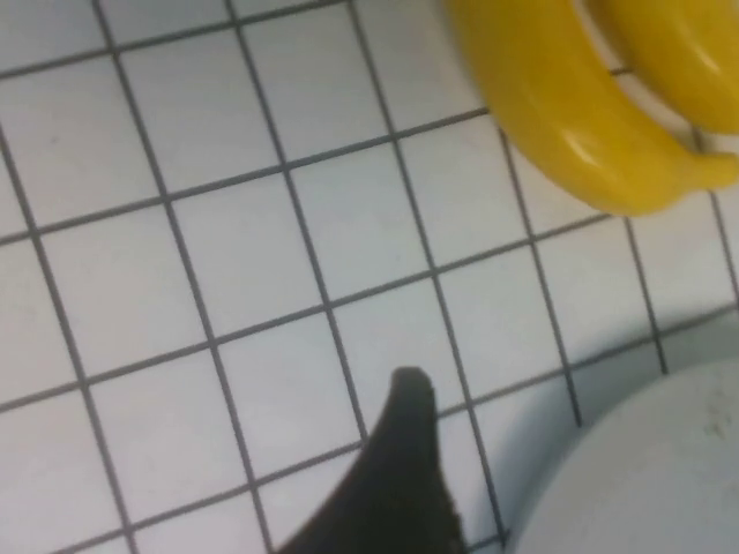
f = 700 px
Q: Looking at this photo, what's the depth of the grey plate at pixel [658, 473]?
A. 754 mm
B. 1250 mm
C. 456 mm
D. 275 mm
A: D
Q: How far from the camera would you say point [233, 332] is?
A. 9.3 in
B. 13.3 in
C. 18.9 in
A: A
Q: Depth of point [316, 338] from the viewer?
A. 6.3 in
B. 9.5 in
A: B
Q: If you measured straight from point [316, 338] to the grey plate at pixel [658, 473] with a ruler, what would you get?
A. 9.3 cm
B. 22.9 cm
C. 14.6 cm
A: C
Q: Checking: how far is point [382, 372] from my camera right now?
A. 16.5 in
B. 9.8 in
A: B
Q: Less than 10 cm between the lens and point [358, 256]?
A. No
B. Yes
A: A
